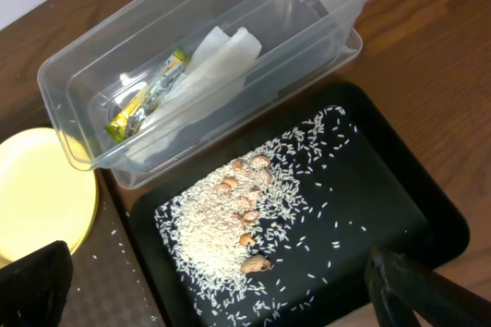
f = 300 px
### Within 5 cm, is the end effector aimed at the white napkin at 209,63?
yes

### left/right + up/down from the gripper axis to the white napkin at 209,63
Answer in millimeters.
Go 8 mm left and 29 mm up.

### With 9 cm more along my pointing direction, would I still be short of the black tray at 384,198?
yes

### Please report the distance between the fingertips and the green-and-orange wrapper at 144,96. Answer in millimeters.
roughly 291 mm

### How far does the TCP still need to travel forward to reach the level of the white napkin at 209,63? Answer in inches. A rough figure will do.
It's 11 in.

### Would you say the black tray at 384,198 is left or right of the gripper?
My answer: right.

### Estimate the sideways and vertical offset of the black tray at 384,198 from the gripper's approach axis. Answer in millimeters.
Move the gripper 168 mm right and 88 mm down.

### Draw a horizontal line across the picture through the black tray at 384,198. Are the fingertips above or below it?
The fingertips appear below the black tray at 384,198 in the picture.

